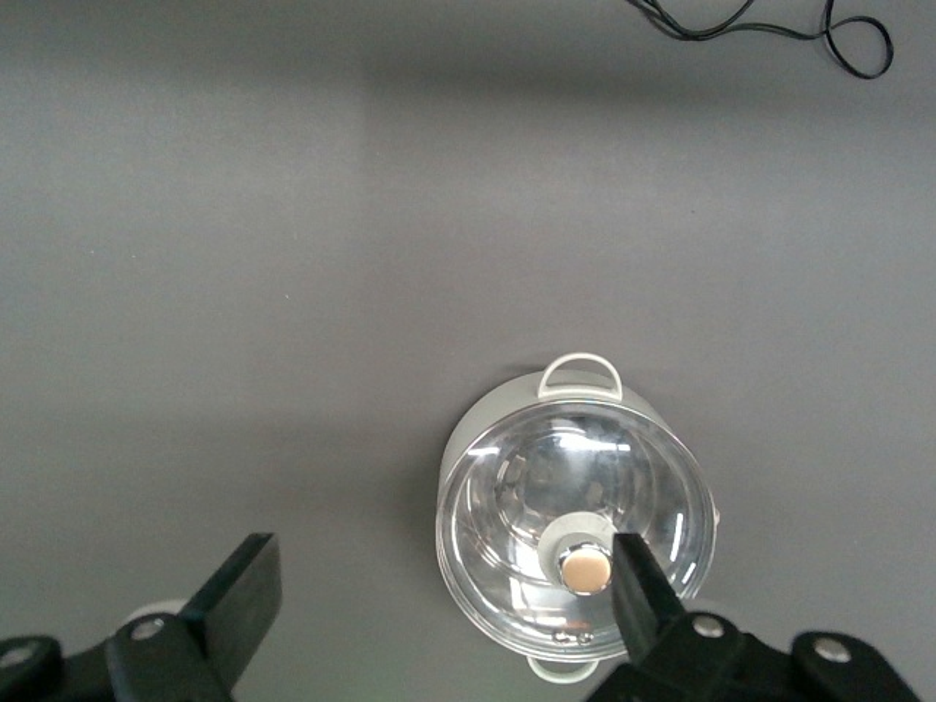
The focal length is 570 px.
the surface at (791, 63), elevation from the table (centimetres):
0
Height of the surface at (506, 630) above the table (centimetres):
14
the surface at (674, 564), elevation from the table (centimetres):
9
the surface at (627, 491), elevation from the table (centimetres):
3
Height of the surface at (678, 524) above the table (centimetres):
8
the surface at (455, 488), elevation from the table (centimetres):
12
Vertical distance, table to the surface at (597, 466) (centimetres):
3
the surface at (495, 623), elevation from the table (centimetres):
14
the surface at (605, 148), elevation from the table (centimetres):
0
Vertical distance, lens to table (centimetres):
59
